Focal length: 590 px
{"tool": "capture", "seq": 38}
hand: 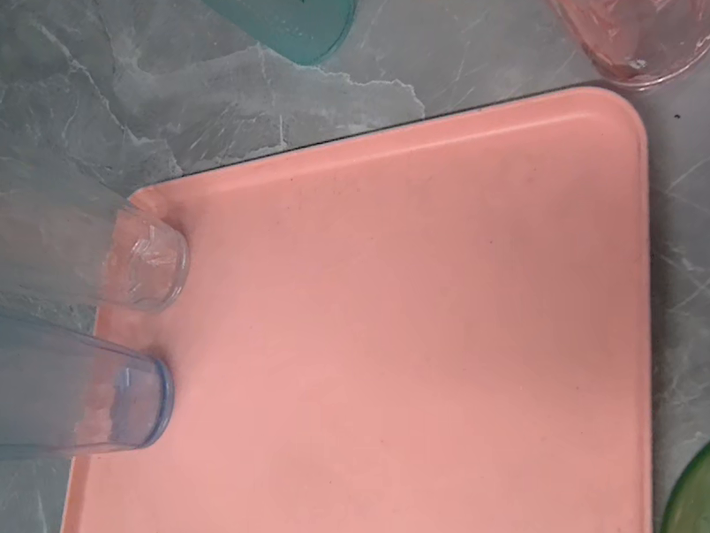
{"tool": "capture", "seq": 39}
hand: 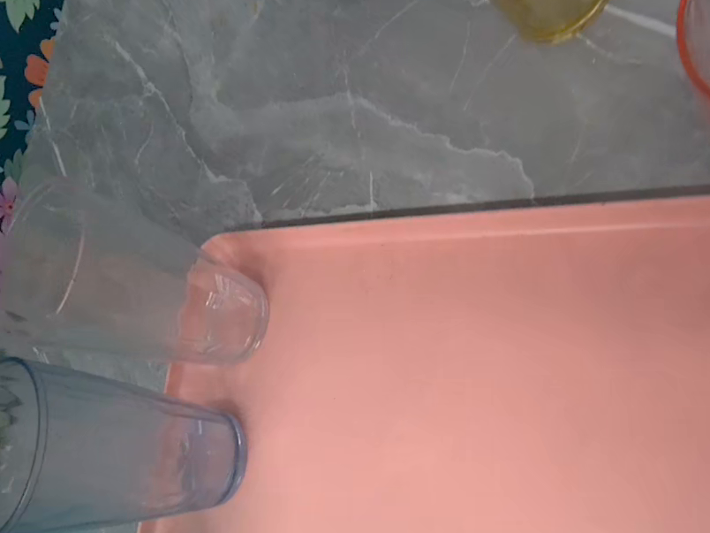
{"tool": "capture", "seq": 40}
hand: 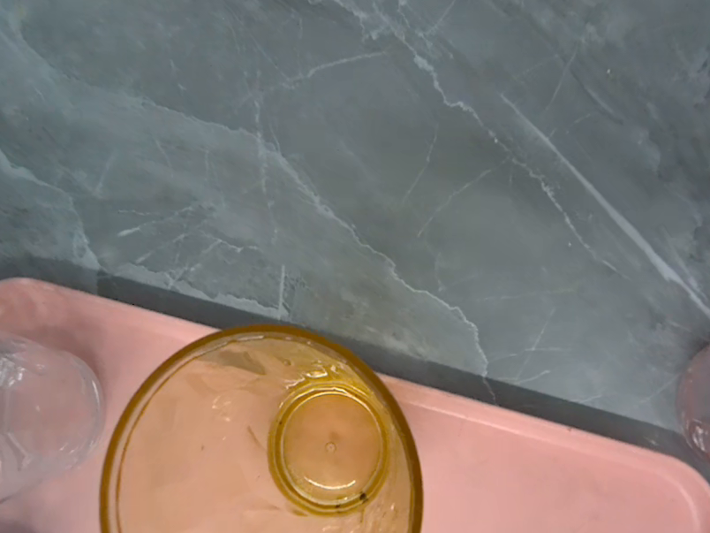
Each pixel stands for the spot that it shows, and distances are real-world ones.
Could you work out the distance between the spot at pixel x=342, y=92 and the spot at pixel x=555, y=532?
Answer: 23.2 cm
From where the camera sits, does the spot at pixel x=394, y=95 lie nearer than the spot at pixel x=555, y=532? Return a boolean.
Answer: False
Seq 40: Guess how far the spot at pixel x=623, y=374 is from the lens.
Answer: 28.5 cm
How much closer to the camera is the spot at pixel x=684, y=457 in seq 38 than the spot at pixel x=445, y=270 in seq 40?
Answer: 6.9 cm
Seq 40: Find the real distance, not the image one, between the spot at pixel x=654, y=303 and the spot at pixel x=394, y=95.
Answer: 16.5 cm
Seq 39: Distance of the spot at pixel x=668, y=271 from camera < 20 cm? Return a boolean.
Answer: False
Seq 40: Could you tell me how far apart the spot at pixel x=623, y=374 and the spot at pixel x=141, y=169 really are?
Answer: 26.4 cm
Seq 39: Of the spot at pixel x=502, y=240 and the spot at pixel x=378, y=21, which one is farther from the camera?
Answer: The spot at pixel x=378, y=21
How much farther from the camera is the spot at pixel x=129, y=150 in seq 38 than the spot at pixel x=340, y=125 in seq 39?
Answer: 8.8 cm
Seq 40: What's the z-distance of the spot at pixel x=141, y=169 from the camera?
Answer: 32.2 cm
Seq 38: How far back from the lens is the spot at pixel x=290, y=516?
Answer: 32.4 cm
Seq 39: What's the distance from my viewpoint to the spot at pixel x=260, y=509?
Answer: 36.8 cm
